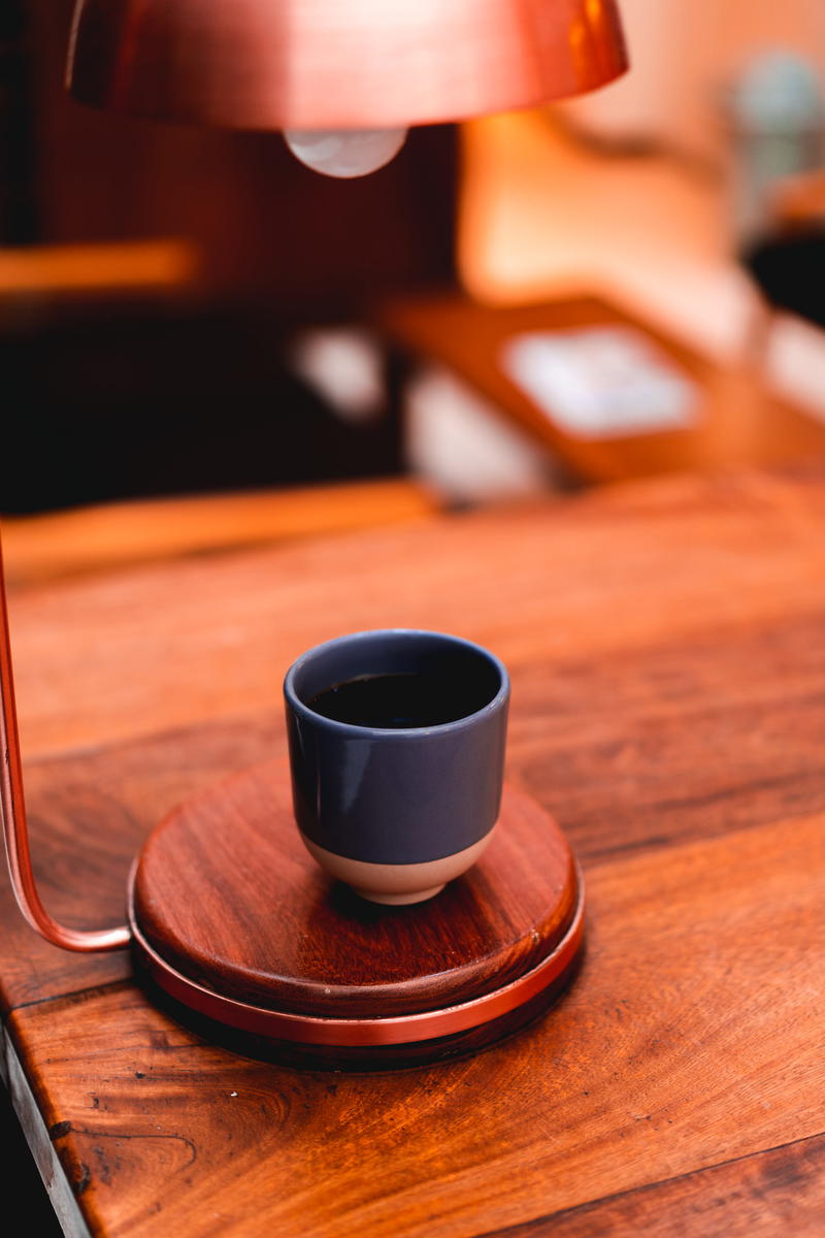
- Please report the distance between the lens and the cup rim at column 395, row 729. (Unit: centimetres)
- 66.8cm.
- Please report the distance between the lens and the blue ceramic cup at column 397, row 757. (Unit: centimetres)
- 66.8cm.
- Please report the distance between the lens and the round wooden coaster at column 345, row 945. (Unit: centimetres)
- 69.3cm.
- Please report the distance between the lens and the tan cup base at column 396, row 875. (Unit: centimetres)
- 68.8cm.
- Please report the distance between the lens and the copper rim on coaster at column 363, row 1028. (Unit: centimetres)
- 66.9cm.
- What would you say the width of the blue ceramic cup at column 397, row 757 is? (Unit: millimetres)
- 73mm.
